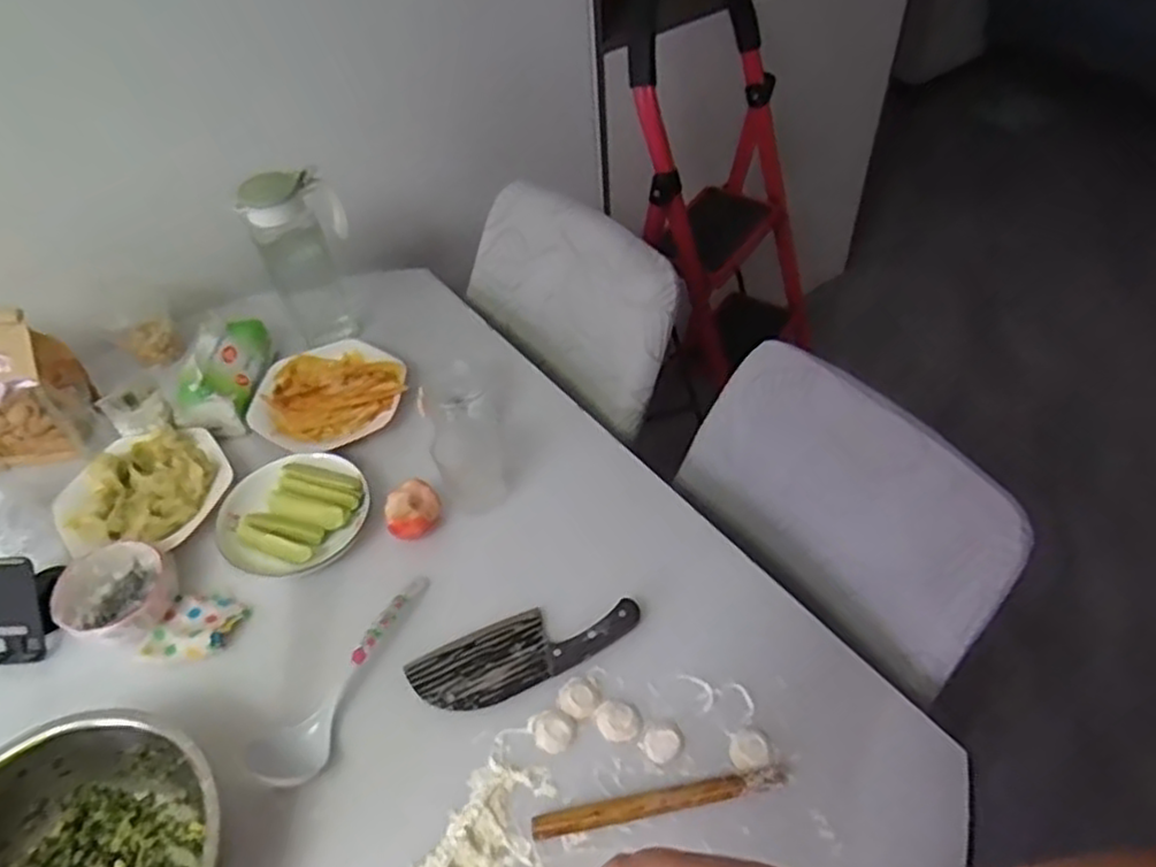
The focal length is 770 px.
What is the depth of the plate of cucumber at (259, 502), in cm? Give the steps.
Endpoints: (216, 515), (368, 515)
Physical size ≈ 18.2 cm
Size in pixels = 368 - 216 = 152 px
Distance = focal length × physical size / size in pixels = 770 × 18.2 / 152 = 92.2 cm
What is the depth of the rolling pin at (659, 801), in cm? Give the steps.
Endpoints: (531, 828), (787, 775)
Physical size ≈ 23.5 cm
Size in pixels = √((787 - 531)² + (828 - 775)²) = 261 px
Distance = focal length × physical size / size in pixels = 770 × 23.5 / 261 = 69.3 cm
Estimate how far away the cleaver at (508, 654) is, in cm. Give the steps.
Endpoints: (418, 696), (634, 600)
Physical size ≈ 24.6 cm
Size in pixels = √((634 - 418)² + (696 - 600)²) = 236 px
Distance = focal length × physical size / size in pixels = 770 × 24.6 / 236 = 80.3 cm
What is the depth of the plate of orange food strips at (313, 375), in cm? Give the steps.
Endpoints: (246, 422), (407, 372)
Physical size ≈ 22.8 cm
Size in pixels = √((407 - 246)² + (422 - 372)²) = 169 px
Distance = focal length × physical size / size in pixels = 770 × 22.8 / 169 = 103.9 cm
